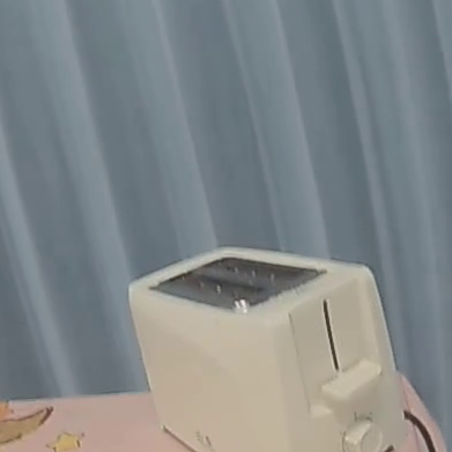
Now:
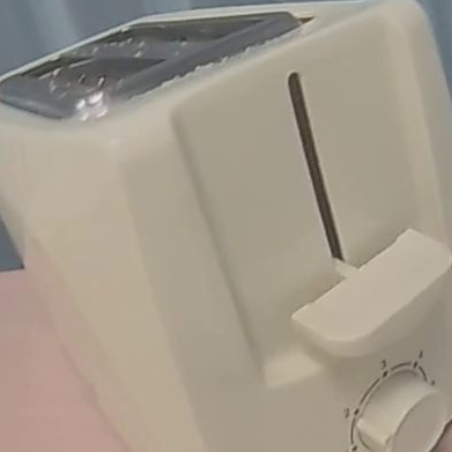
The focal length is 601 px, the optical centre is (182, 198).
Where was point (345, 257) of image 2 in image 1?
[340, 369]
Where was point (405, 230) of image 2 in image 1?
[363, 360]
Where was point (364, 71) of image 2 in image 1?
[350, 301]
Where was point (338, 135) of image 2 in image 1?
[338, 322]
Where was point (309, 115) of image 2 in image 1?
[330, 319]
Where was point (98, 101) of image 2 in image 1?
[244, 304]
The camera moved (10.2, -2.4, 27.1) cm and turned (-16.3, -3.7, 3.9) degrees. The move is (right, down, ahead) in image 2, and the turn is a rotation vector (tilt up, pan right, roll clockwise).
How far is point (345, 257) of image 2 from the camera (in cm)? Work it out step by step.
Same point in image 1: (340, 369)
Lens distortion: too large to triangulate
Depth ~ 16.8 cm
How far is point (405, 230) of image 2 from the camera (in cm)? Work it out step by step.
Same point in image 1: (363, 360)
Lens distortion: too large to triangulate
Depth ~ 17.4 cm
